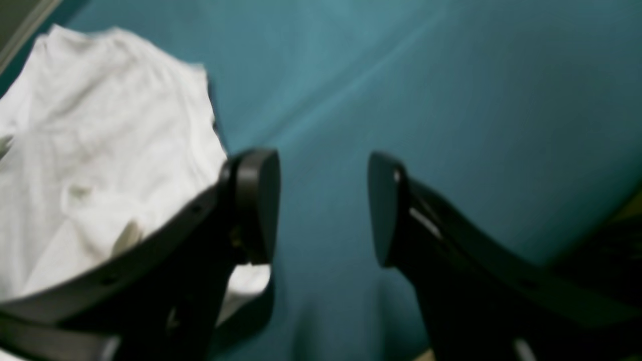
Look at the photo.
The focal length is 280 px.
- what depth is the spot at pixel 446,45 at
- 19.8 cm
- Measure how far the spot at pixel 446,45 and the spot at pixel 510,121 are from each other.
- 7.3 cm
- which one is more distant the spot at pixel 366,123 or the spot at pixel 258,257
- the spot at pixel 366,123
- Which is further into the scene, the spot at pixel 309,182 or the spot at pixel 60,39?
- the spot at pixel 60,39
- Okay, the spot at pixel 510,121 versus the spot at pixel 9,283: which one's closer to the camera?
- the spot at pixel 510,121
- Any idea how far the spot at pixel 258,257 is from the spot at pixel 309,182?
- 10.9 cm
